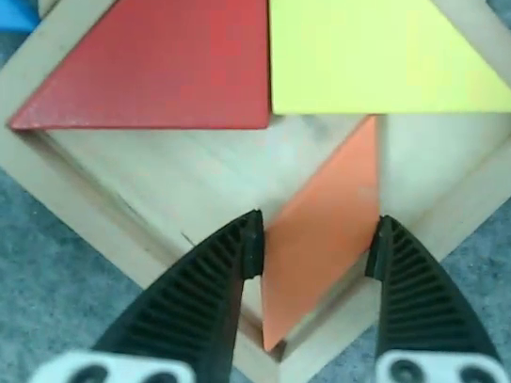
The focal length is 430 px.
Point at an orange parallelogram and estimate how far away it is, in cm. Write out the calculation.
Pixel: (320, 217)
Edges: (286, 203), (354, 262)
Size in pixels = sqrt((354 - 286)^2 + (262 - 203)^2) = 90 px
True size: about 2.8 cm
Depth = focal length * true size / size in pixels = 430 * 2.8 / 90 = 13.4 cm
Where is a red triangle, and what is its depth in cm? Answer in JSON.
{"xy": [179, 48], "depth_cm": 12.3}
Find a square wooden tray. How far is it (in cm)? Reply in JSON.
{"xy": [85, 217], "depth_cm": 13.1}
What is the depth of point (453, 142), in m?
0.132
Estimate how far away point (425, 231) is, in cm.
13.3
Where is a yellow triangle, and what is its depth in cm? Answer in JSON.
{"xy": [367, 29], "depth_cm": 12.0}
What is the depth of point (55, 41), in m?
0.124
